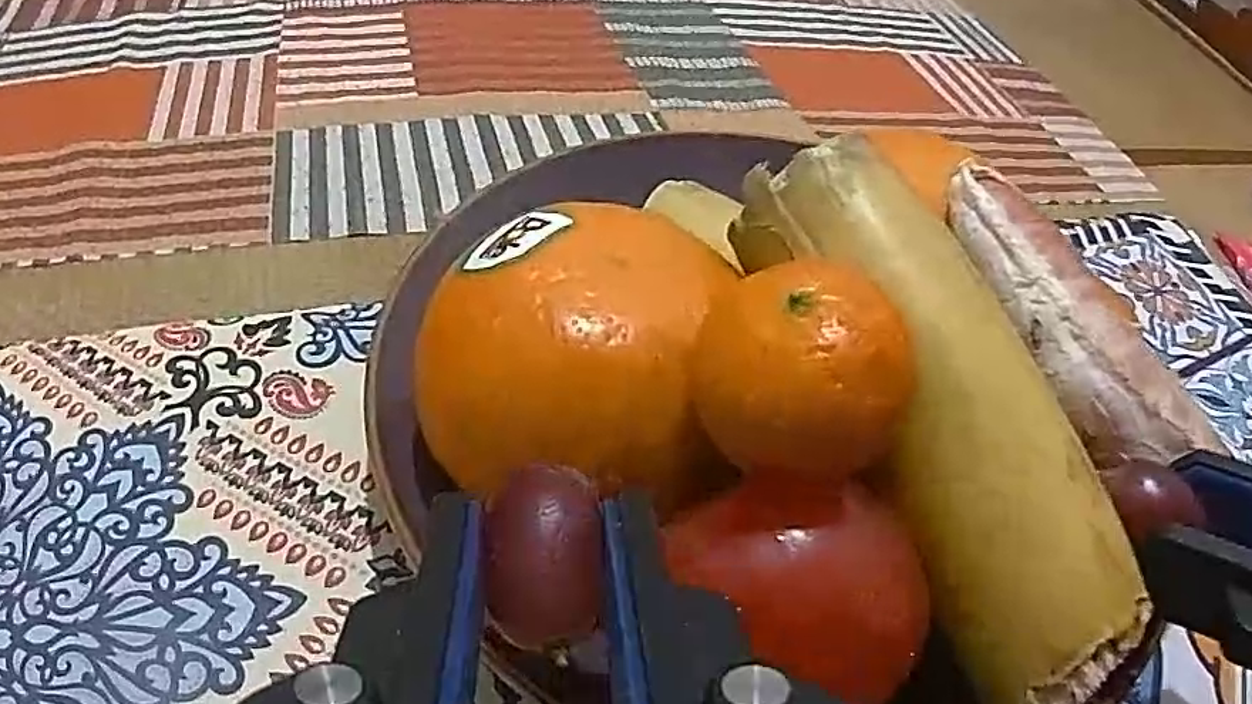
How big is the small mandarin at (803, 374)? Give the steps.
Actual size ~ 3.1 cm
Edge pixels: (795, 474), (814, 257)
Size in the image = sqrt((814 - 795)**2 + (474 - 257)**2) = 218 px
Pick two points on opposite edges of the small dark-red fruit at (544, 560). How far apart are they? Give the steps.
Actual size ~ 2.6 cm
Edge pixels: (544, 465), (544, 649)
Size in the image = 649 - 465 = 184 px
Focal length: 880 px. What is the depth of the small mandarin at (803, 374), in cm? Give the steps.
Distance from the camera = focal length * actual size / size in the image = 880 * 3.1 / 218 = 12.5 cm
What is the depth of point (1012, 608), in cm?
11.5
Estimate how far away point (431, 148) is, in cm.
61.1
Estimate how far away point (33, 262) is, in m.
0.489
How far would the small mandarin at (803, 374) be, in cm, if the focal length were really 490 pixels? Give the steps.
Distance from the camera = focal length * actual size / size in the image = 490 * 3.1 / 218 = 7.0 cm
